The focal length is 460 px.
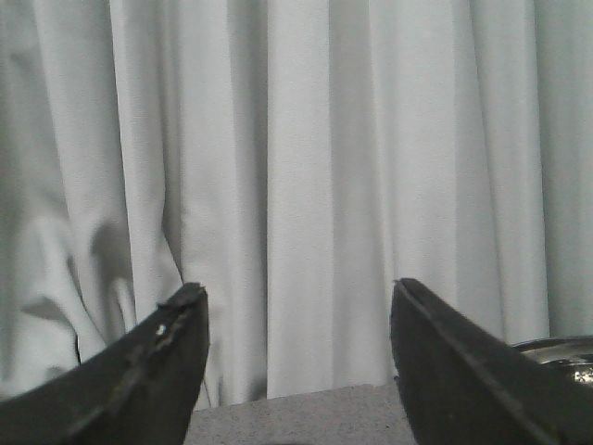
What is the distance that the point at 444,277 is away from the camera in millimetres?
609

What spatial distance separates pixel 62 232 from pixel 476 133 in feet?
1.829

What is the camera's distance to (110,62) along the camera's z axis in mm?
546

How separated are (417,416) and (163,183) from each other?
510 millimetres

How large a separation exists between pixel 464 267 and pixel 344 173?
202mm

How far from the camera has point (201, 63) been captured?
56.8 centimetres

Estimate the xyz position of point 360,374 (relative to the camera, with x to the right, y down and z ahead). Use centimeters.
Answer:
(8.6, 22.8, 61.7)

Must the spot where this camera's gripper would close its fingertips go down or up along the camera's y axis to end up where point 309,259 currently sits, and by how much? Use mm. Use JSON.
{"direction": "down", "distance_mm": 37}

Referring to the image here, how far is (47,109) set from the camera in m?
0.585

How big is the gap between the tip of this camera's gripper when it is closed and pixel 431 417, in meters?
0.039

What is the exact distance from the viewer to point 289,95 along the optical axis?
566mm

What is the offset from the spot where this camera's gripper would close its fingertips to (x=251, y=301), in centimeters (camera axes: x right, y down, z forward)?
(-5.7, 9.1, 46.2)

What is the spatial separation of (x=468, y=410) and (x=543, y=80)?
0.728 meters

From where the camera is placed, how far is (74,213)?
543 mm

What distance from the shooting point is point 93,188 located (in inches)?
21.30

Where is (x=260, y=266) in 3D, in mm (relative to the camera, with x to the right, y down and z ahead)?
(-47, 81, 588)

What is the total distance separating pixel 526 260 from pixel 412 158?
0.221 meters

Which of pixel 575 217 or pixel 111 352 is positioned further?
pixel 575 217

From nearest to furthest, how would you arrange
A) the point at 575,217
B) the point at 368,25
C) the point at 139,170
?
1. the point at 139,170
2. the point at 368,25
3. the point at 575,217

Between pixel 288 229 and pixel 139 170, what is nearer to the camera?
pixel 139 170

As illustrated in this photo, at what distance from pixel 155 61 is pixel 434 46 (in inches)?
13.79

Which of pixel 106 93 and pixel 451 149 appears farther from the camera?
pixel 451 149

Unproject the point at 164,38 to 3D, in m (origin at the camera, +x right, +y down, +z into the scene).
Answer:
(-0.166, -0.207, 0.576)

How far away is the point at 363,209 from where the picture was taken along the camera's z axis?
0.614 m

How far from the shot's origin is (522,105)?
63.4 cm

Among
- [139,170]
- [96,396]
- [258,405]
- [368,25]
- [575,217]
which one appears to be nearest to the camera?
[96,396]

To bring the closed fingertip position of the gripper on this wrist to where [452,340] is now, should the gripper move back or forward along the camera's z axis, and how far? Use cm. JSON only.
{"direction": "back", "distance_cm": 3.6}
